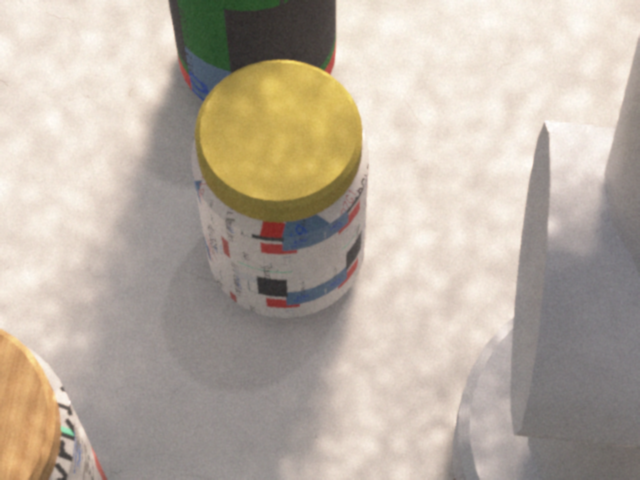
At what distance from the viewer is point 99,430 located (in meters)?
0.593

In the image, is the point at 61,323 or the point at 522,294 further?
the point at 61,323

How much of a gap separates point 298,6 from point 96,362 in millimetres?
160

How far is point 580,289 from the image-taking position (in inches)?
15.56

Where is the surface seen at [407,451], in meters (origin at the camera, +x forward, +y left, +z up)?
(0.588, -0.034, -0.081)

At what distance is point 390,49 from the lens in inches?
26.11

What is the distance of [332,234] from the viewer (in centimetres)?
54.9

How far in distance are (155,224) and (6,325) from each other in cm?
7.2

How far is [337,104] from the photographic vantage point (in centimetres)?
53.6

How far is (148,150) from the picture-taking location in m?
0.643

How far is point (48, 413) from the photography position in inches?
18.32

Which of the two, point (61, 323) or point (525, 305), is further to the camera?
point (61, 323)

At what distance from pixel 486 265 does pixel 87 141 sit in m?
0.175

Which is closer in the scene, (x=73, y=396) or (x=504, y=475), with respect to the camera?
(x=504, y=475)

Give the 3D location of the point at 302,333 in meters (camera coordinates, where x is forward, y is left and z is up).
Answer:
(0.609, 0.007, -0.037)

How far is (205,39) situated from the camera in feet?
1.953

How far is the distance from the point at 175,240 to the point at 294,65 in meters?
0.115

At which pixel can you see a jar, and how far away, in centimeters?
(282, 187), 52.2 centimeters
